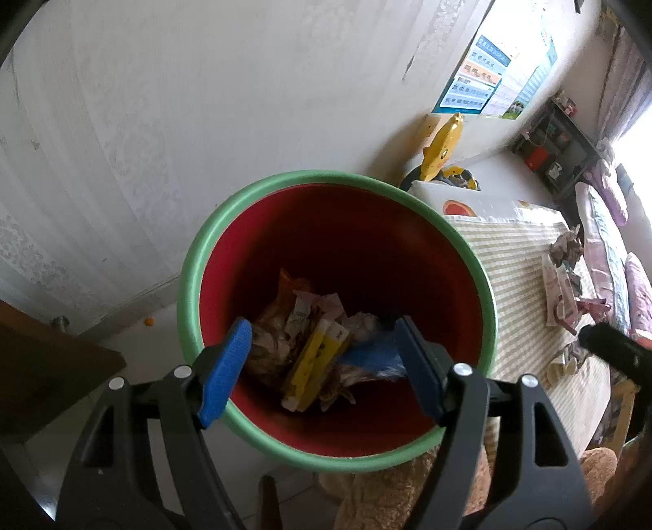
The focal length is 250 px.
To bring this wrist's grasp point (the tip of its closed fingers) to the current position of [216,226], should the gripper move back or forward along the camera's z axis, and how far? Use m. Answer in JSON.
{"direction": "forward", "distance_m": 0.028}

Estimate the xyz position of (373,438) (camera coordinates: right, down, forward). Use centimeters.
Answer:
(3.7, 13.9, 15.2)

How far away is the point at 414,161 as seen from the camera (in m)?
0.768

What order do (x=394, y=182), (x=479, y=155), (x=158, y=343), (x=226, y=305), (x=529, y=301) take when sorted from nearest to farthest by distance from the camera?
(x=226, y=305) < (x=529, y=301) < (x=158, y=343) < (x=394, y=182) < (x=479, y=155)

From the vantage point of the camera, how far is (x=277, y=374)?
10.37 inches

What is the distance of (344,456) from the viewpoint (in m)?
0.118

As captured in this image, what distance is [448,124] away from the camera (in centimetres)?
54.8

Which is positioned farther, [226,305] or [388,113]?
[388,113]

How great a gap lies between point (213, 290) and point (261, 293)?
0.433 ft

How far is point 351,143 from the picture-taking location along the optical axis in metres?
0.501

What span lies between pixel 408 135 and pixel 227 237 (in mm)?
611

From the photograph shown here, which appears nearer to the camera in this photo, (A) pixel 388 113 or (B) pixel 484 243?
(B) pixel 484 243

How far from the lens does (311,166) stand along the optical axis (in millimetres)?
491

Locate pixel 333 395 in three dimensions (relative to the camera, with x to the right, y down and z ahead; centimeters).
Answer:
(1.0, 15.8, 25.3)

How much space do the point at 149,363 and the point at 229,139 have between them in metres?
0.558

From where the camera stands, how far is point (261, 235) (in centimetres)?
22.9

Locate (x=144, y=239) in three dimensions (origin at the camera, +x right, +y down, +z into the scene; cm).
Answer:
(-31.1, -2.9, 35.3)

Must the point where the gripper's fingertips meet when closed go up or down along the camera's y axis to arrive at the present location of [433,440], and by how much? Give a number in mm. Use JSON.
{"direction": "down", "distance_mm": 90}

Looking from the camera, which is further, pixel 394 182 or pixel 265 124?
pixel 394 182

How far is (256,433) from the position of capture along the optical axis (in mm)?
107

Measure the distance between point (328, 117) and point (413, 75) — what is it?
216 millimetres

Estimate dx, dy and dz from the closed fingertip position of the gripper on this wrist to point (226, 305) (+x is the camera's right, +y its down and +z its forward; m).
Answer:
(-0.090, 0.011, 0.087)

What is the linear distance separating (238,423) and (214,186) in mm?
364

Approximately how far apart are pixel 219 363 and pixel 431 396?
0.243ft

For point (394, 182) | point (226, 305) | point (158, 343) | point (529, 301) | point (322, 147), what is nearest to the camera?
point (226, 305)

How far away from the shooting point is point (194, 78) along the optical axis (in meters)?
0.204

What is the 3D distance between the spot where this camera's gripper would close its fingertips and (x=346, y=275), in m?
0.199
